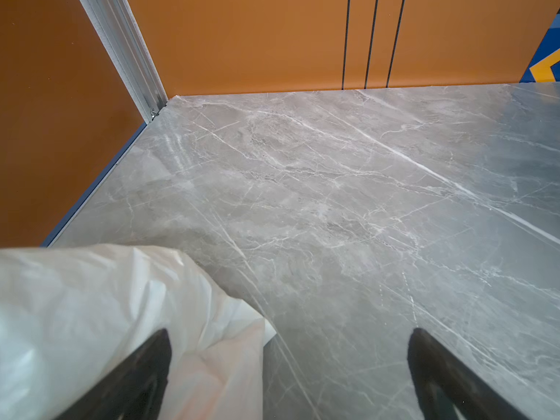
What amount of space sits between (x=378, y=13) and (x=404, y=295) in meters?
0.36

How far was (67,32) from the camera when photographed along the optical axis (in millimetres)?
308

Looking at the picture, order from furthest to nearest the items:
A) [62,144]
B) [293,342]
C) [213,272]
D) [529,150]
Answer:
1. [62,144]
2. [529,150]
3. [213,272]
4. [293,342]

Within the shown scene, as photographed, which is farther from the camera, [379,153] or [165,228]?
[379,153]

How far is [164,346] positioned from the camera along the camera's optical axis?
3.71 inches

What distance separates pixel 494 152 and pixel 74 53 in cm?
51.1

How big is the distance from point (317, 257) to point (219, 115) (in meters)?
0.26

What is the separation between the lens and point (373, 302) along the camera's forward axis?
172 millimetres

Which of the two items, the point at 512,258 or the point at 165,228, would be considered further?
the point at 165,228

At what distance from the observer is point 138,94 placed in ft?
1.38

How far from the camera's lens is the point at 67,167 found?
0.30 meters

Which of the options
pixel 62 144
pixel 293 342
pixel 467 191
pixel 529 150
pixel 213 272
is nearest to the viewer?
pixel 293 342

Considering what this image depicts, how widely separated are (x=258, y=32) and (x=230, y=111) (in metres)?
0.12

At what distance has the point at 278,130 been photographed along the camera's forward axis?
0.32 m

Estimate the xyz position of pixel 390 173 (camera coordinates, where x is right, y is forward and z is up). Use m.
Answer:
(0.115, 0.250, 0.036)

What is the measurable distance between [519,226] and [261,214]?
0.22m

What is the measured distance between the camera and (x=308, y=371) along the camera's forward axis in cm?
15.2

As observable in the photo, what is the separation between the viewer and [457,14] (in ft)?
1.05

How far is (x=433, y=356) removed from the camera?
77 millimetres

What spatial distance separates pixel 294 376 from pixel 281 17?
1.340ft

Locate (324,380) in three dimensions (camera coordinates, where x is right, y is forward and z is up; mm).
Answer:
(27, 148, -95)

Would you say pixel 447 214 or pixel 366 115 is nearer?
pixel 447 214

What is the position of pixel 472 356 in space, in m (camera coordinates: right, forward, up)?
(0.116, 0.145, -0.083)
